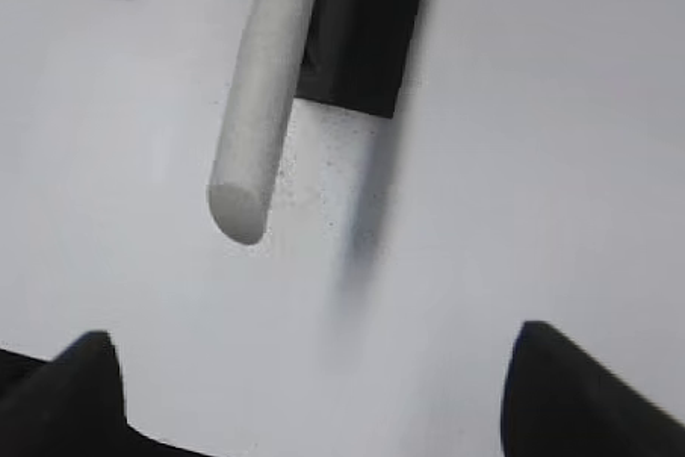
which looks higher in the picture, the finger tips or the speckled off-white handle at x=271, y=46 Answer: The speckled off-white handle at x=271, y=46 is higher in the picture.
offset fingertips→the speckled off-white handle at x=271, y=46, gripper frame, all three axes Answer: Shift 1.1 centimeters to the left, 3.0 centimeters up and 13.1 centimeters forward.
